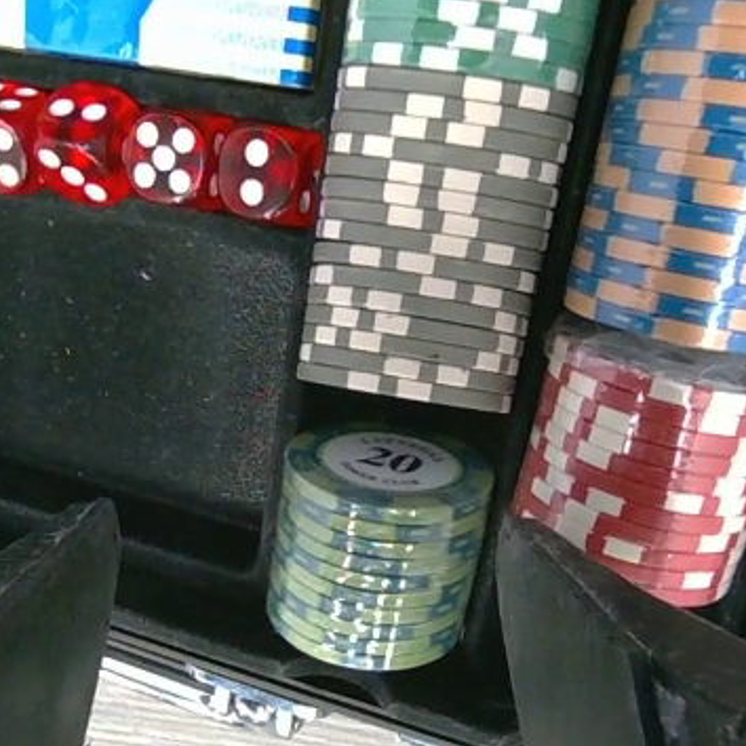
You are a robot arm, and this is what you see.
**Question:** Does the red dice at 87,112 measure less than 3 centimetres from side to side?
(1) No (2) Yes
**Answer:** (2) Yes

